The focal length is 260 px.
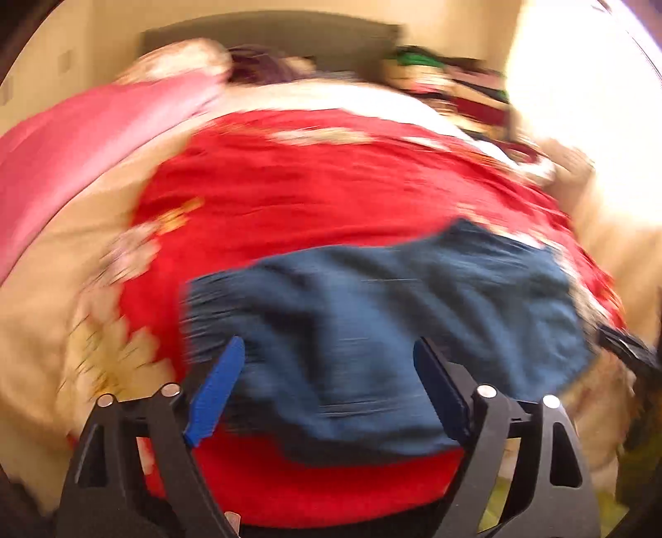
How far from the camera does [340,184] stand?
32.4cm

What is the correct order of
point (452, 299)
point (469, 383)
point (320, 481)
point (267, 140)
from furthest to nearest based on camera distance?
point (267, 140)
point (452, 299)
point (320, 481)
point (469, 383)

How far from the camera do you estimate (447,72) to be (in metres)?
1.232

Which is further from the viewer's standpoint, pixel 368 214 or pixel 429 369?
pixel 368 214

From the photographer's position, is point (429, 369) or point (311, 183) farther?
point (311, 183)

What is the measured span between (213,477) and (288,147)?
16.77 inches

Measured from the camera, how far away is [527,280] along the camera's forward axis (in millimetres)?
237

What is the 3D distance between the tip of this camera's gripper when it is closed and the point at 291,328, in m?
0.025

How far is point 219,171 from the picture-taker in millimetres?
300

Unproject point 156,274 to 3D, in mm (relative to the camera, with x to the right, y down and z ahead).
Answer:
(-155, 0, 191)

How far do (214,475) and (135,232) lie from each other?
25.3 cm

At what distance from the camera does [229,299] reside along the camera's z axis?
0.140m

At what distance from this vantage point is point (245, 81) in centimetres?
108.2

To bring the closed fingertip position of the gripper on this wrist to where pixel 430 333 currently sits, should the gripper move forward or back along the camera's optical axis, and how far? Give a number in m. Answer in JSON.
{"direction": "forward", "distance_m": 0.059}

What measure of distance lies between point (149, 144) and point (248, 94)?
2.007 ft

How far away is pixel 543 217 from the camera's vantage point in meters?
0.383

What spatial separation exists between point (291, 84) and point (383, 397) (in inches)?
58.72

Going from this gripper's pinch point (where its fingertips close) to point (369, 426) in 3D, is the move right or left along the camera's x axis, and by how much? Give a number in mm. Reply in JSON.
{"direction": "right", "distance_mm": 24}

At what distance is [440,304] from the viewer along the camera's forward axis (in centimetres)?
20.2

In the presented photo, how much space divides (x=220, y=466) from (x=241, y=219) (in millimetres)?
234

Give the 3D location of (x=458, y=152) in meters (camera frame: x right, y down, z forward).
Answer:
(0.333, -0.312, 0.542)

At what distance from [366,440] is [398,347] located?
0.236ft

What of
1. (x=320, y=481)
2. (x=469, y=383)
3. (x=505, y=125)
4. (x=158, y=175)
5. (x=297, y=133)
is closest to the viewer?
(x=469, y=383)

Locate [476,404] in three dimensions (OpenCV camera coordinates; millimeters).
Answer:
(45, 40, 61)

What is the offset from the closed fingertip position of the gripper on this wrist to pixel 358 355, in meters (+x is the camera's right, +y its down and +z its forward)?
(0.018, 0.017, 0.024)

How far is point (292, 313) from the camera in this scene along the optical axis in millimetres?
148

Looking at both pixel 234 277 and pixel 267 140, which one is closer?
pixel 234 277
